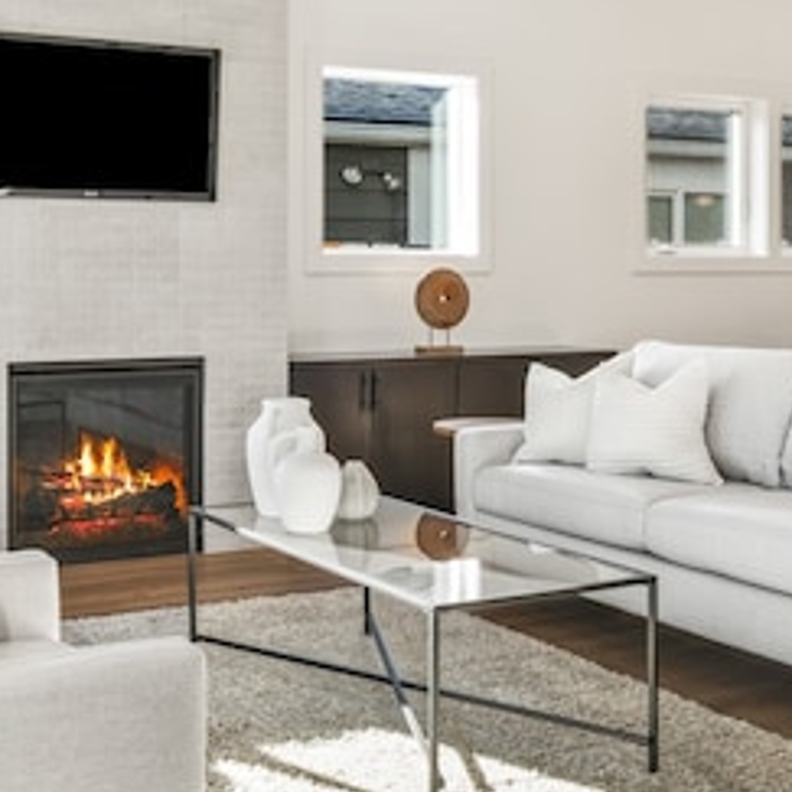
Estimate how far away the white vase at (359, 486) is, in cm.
378.1
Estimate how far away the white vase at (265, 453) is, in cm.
395.9
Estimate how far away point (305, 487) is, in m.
3.66
